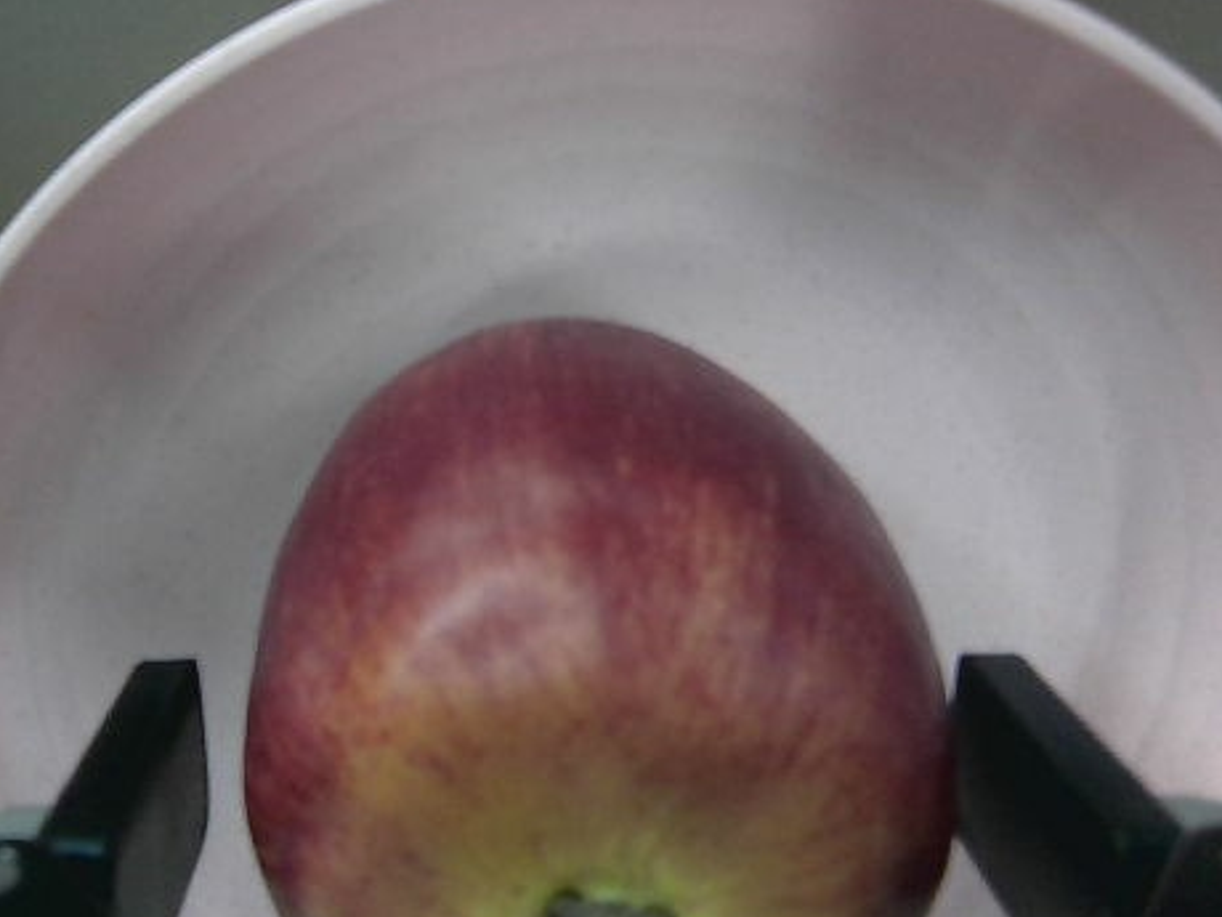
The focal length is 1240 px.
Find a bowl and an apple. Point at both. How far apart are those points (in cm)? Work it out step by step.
Bowl: pixel (854, 163), depth ≈ 15.0 cm
Apple: pixel (601, 756), depth ≈ 10.3 cm
Offset across the image ≈ 6.8 cm
Depth offset = 15.0 − 10.3 = 4.7 cm
Straight-line distance = √(offset across the image² + depth offset²) = √(6.8² + 4.7²) = 8.3 cm
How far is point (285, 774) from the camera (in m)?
0.113
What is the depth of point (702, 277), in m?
0.160
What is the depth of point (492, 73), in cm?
14.0
